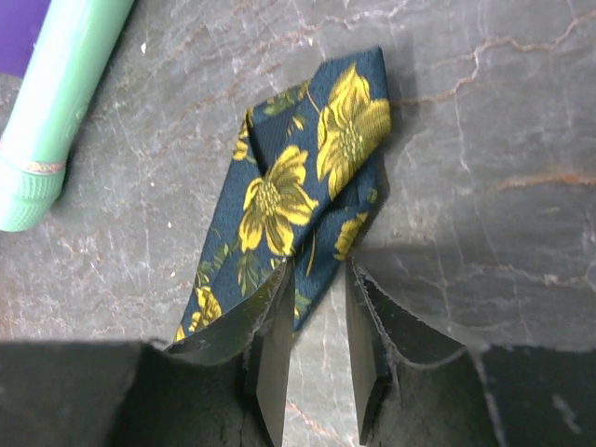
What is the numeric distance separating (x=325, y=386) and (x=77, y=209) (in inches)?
8.63

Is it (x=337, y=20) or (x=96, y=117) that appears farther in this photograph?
(x=96, y=117)

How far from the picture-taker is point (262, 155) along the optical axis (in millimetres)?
166

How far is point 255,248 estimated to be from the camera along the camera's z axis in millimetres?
168

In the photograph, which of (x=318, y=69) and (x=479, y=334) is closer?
(x=479, y=334)

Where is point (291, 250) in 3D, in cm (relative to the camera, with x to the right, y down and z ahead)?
(-0.2, 1.0, 15.4)

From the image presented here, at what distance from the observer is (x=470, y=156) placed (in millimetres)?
122

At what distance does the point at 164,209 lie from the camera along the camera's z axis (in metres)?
0.226

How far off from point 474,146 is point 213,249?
0.121m

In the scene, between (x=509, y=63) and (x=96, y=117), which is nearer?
(x=509, y=63)

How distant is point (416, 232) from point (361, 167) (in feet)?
0.096

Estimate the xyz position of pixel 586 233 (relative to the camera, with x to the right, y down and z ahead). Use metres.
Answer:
(0.079, 0.003, 0.105)

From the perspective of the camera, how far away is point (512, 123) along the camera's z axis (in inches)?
4.49

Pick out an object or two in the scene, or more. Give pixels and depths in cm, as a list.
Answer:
- teal cylinder (43, 121): 24.3 cm

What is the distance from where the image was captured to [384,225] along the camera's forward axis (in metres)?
0.143

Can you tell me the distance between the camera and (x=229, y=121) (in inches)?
7.39

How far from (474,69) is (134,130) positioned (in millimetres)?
188

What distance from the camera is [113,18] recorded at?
0.216 m
